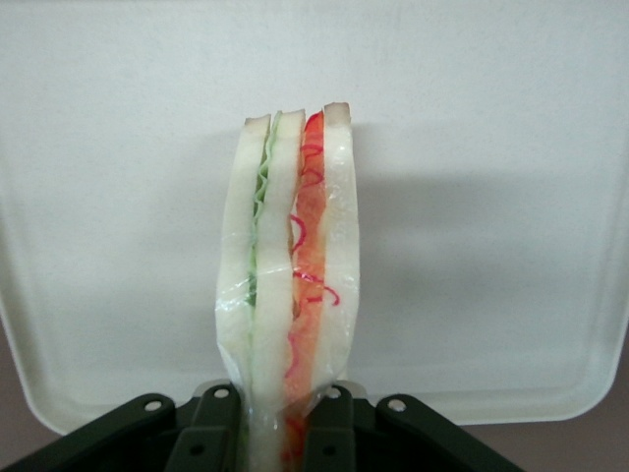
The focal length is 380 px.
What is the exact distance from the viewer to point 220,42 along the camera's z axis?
0.632 ft

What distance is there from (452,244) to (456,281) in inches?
0.95

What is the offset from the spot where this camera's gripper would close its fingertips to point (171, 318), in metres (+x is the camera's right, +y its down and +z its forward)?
(-0.079, -0.004, 0.075)

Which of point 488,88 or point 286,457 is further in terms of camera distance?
point 488,88

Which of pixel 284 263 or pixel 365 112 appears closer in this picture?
pixel 284 263

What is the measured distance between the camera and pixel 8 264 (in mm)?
225

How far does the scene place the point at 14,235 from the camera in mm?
220

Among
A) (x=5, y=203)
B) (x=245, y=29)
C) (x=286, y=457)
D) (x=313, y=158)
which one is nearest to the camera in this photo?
(x=286, y=457)

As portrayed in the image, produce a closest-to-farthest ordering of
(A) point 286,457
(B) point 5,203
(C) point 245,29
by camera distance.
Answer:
(A) point 286,457, (C) point 245,29, (B) point 5,203

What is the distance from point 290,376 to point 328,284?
0.095 ft

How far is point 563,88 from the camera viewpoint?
0.658 ft

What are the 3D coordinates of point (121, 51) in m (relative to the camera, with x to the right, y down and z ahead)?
(-0.100, -0.097, 0.193)

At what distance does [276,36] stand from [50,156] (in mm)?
139

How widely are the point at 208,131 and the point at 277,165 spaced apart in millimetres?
91

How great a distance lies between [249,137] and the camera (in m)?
0.144

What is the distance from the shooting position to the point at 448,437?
96 mm

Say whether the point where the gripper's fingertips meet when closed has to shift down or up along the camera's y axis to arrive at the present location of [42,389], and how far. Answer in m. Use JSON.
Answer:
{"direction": "down", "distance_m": 0.046}

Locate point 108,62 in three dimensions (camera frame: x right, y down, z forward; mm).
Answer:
(-107, -92, 195)

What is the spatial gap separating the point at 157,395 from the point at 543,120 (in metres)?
0.223

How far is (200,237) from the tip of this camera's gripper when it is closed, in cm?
9.9

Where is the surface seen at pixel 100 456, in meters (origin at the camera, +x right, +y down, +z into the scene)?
(-0.052, 0.052, 0.091)

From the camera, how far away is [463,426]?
0.847 feet

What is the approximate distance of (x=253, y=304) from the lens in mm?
118

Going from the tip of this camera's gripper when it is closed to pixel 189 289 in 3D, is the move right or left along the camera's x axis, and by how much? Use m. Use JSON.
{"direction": "left", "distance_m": 0.066}

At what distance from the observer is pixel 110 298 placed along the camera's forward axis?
0.234 m

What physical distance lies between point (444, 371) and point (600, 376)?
104mm

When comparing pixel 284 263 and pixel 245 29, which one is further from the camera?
pixel 245 29
